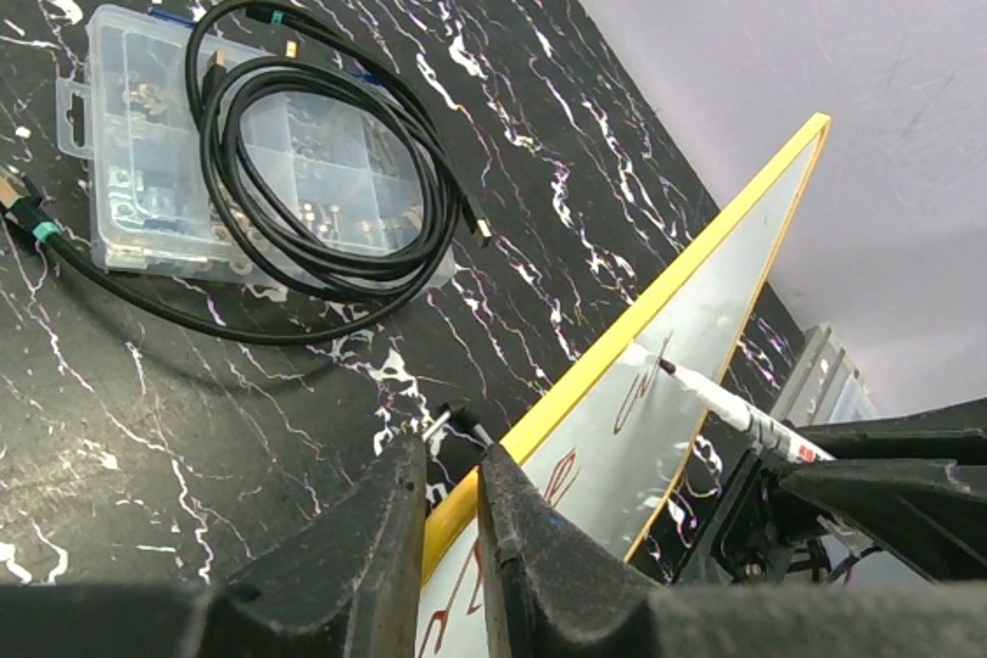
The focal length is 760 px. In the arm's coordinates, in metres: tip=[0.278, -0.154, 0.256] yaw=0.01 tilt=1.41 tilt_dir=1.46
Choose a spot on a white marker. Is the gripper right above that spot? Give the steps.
White marker: pixel (749, 413)
Where the gripper would land: (109, 615)
Offset right in the image: about 0.151 m
Offset up in the image: about 0.056 m
Image right, in the arm's axes = (cos(yaw), sin(yaw)) = (cos(0.01), sin(0.01)) = (1.000, 0.010)
Image up, in the arm's axes = (-sin(yaw), cos(yaw)) = (-0.010, 1.000)
Move = offset right * image right + offset up * image up = 0.151 * (1.000, 0.010) + 0.056 * (-0.010, 1.000) = (0.150, 0.058) m
Goal = tip + move = (0.278, -0.154) + (0.150, 0.058) = (0.428, -0.096) m
Distance to move = sqrt(0.150^2 + 0.058^2) = 0.161 m
Lined up (within 0.02 m)? 0.161 >= 0.02, so no
